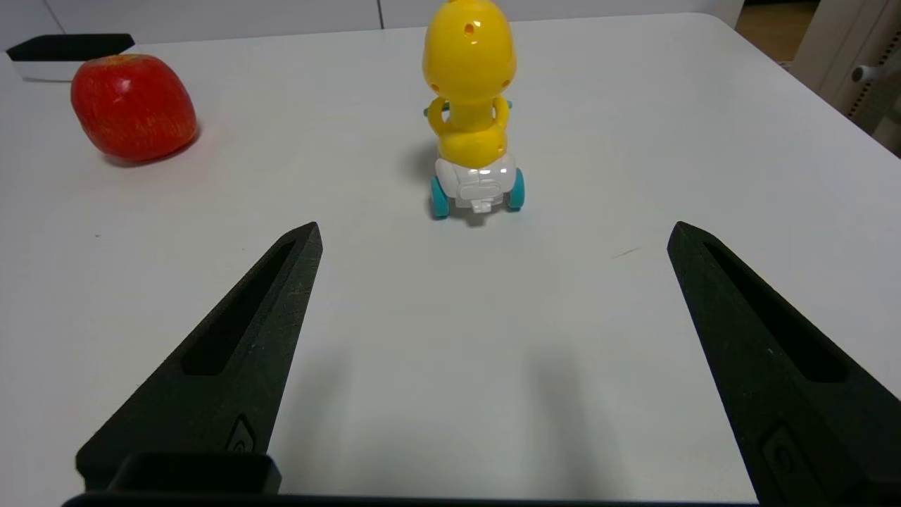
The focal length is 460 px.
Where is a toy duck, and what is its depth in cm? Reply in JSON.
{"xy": [471, 113], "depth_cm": 25.3}
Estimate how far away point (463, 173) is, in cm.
26.6
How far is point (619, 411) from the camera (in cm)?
19.2
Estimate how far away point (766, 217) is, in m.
0.273
